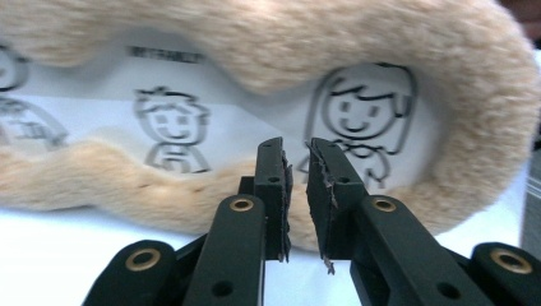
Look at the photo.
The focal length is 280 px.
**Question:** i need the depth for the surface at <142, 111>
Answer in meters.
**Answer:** ~0.132 m.

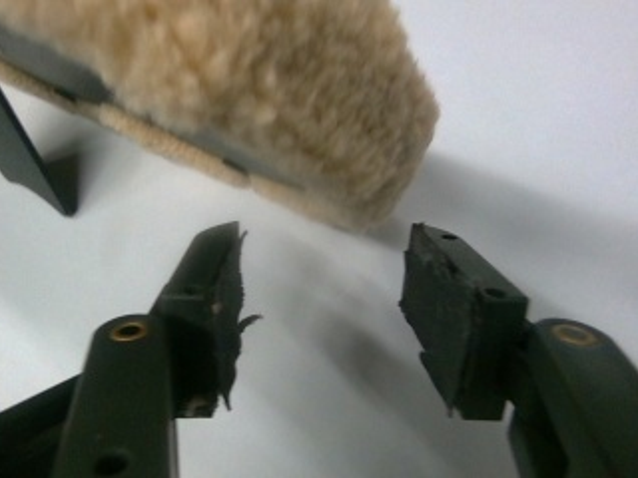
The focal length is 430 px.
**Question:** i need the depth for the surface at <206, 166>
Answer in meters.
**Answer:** ~0.162 m.

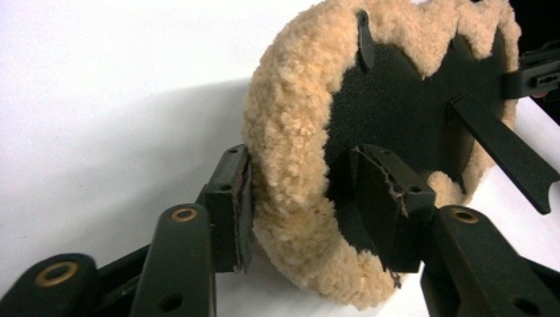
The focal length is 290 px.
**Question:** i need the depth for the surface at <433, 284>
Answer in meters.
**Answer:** ~0.066 m.

